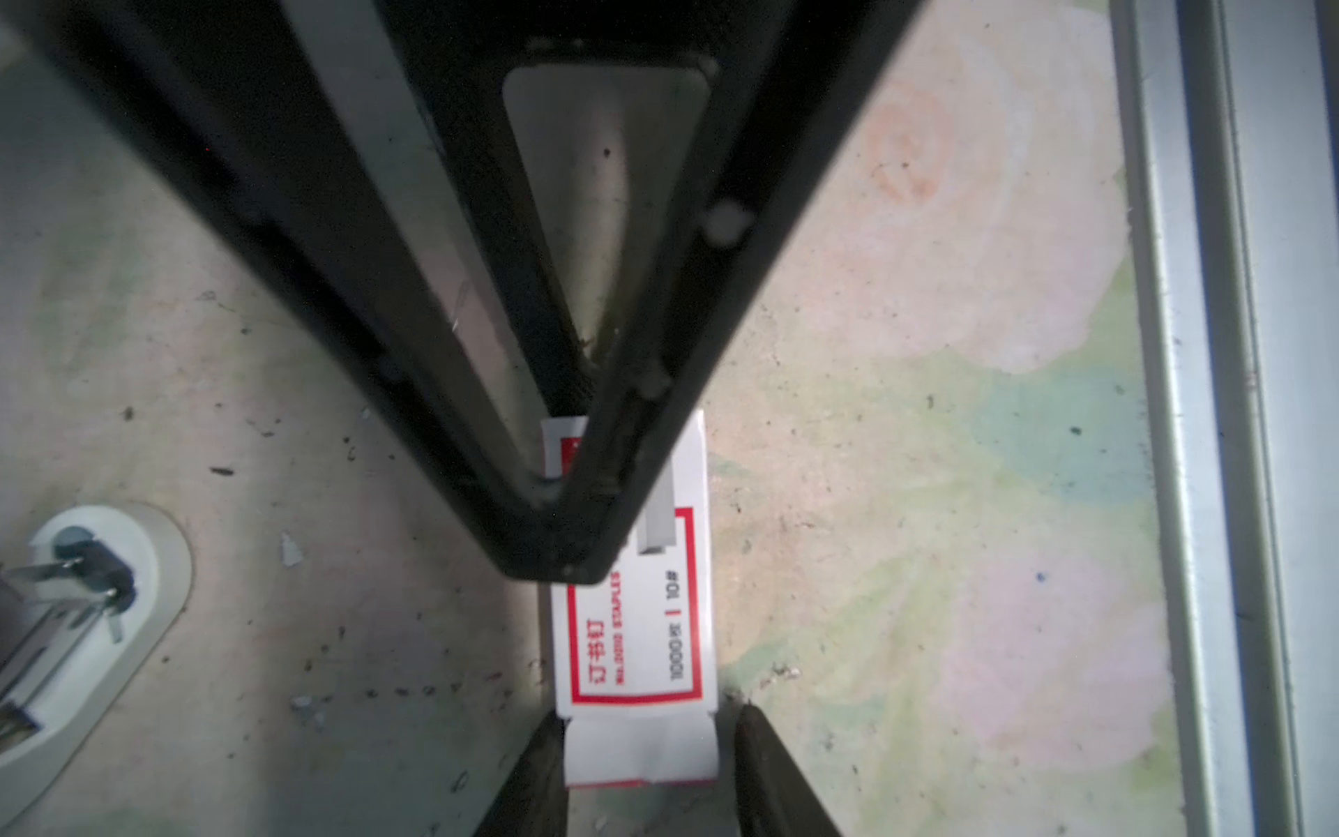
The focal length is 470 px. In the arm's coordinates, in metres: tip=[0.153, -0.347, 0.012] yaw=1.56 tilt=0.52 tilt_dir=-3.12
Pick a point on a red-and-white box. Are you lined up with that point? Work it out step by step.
Red-and-white box: pixel (634, 643)
Going straight down, the gripper lands at: (648, 727)
Offset right in the image: about -0.003 m
Offset up in the image: about 0.016 m
Image right, in the arm's axes = (cos(yaw), sin(yaw)) = (cos(1.56), sin(1.56)) = (0.011, 1.000)
Image up, in the arm's axes = (-sin(yaw), cos(yaw)) = (-1.000, 0.011)
Move = offset right * image right + offset up * image up = -0.003 * (0.011, 1.000) + 0.016 * (-1.000, 0.011) = (-0.016, -0.003) m
Target = tip + move = (0.153, -0.347) + (-0.016, -0.003) = (0.137, -0.350) m
Distance to move = sqrt((-0.016)^2 + (-0.003)^2) = 0.016 m
Lined up (within 0.02 m)? 0.016 < 0.02, so yes
